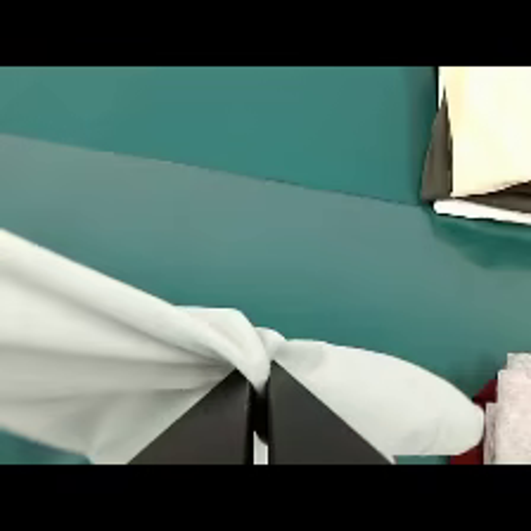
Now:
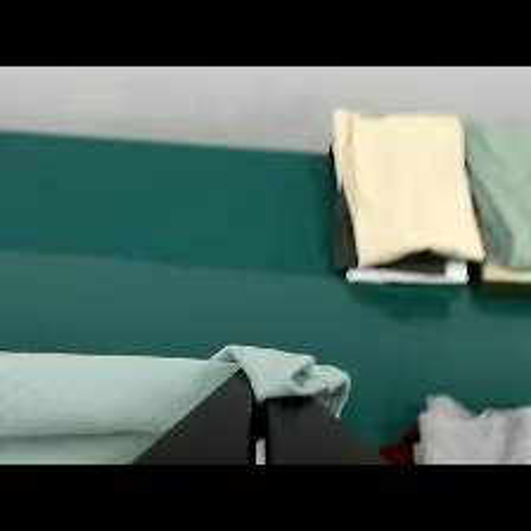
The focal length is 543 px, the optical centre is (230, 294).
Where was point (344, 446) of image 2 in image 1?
on the gripper
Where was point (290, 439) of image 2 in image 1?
on the gripper
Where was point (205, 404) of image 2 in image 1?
on the gripper
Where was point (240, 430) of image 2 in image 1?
on the gripper
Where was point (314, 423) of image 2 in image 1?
on the gripper
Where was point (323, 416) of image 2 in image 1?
on the gripper
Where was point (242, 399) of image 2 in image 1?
on the gripper
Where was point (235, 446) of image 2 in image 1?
on the gripper
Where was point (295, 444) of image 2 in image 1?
on the gripper
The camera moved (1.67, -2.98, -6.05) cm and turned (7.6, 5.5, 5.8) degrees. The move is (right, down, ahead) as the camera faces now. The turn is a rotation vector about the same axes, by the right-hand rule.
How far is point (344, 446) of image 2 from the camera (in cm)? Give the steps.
Same point in image 1: it moves with the camera, so can't triangulate
Estimated depth ≈ 10.9 cm
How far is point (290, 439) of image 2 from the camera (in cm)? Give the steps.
Same point in image 1: it moves with the camera, so can't triangulate
Estimated depth ≈ 11.3 cm
